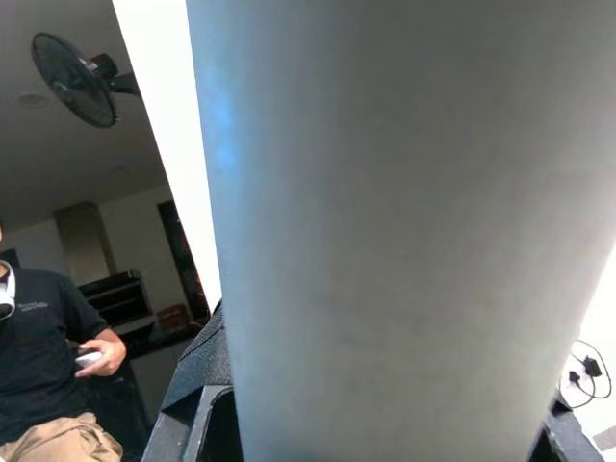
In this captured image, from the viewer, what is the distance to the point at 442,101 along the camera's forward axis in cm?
4.0

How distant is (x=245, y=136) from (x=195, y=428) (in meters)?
0.05

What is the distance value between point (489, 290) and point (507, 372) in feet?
0.05

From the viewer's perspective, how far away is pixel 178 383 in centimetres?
7.0

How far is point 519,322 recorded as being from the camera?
50mm

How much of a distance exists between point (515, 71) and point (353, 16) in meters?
0.02

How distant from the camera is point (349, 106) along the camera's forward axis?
4.1 centimetres

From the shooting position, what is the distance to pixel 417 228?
45 mm

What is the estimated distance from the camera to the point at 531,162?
42 millimetres

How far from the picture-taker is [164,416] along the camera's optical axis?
0.213 feet

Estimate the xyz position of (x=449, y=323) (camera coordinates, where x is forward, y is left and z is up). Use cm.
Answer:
(4.9, -1.8, -1.2)

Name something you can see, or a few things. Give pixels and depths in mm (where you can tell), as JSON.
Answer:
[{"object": "seated person", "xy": [47, 367]}, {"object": "table leg", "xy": [403, 232], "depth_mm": 45}]

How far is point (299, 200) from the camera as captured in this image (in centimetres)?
4.6

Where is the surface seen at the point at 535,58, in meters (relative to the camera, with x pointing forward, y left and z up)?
(0.039, -0.023, 0.017)
